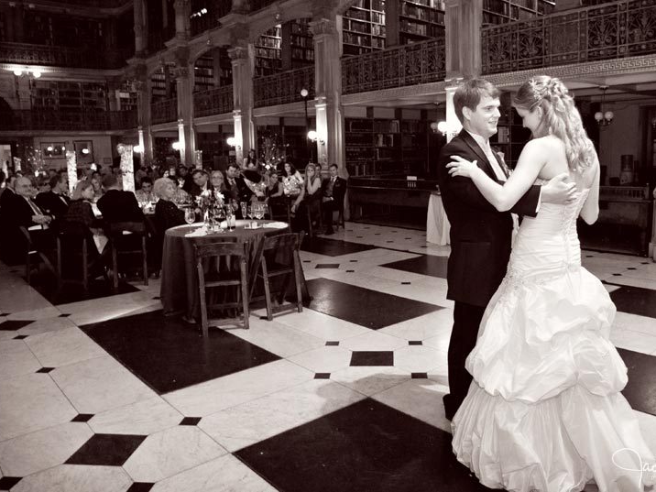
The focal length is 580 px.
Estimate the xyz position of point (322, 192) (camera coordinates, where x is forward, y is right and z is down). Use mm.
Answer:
(10216, -103, -936)

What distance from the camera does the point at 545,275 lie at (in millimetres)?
2412

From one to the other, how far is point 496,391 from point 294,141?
15.5 meters

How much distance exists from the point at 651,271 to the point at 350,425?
5296 mm

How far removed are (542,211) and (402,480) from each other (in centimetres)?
132

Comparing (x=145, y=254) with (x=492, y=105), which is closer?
(x=492, y=105)

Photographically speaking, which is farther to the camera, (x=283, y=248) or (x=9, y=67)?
(x=9, y=67)

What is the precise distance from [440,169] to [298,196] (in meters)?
7.52

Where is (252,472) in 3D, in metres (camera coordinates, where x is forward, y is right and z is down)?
(2.70, -0.35, 1.05)

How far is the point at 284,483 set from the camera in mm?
2597

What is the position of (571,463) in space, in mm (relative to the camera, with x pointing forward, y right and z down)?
(2324, 984, 878)

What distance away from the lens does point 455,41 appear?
9.87m

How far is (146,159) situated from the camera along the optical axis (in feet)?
72.9

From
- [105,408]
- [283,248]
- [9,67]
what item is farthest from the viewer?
[9,67]

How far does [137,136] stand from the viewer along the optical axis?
2349 centimetres

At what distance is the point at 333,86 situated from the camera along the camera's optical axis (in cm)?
1277

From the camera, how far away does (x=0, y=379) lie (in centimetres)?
408

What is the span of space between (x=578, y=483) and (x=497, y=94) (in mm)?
1668

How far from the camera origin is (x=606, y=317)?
2.39m

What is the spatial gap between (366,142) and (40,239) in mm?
8644

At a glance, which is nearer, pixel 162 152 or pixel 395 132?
pixel 395 132

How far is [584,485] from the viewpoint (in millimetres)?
2352

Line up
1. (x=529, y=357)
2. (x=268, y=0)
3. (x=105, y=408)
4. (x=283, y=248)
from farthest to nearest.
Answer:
(x=268, y=0), (x=283, y=248), (x=105, y=408), (x=529, y=357)
